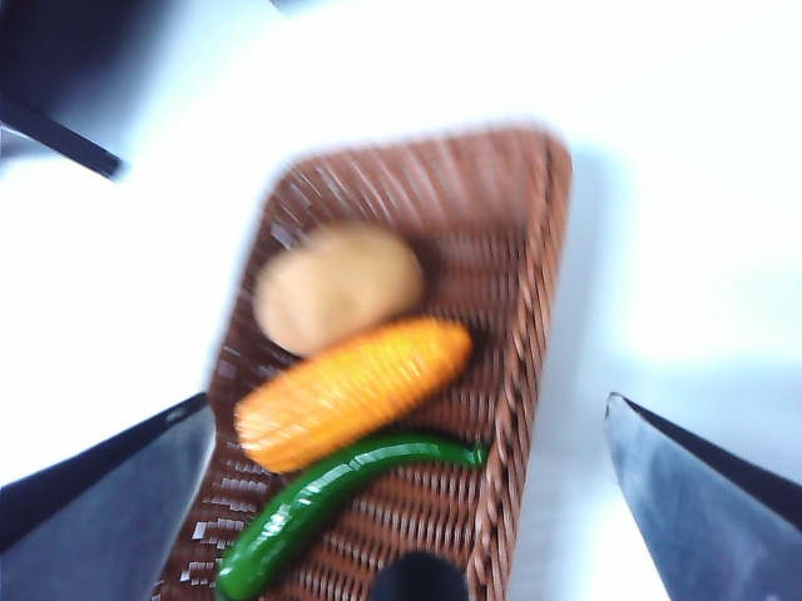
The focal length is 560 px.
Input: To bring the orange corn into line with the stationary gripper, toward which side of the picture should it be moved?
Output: right
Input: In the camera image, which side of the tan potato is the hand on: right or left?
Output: right
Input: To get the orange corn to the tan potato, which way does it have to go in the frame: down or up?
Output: up
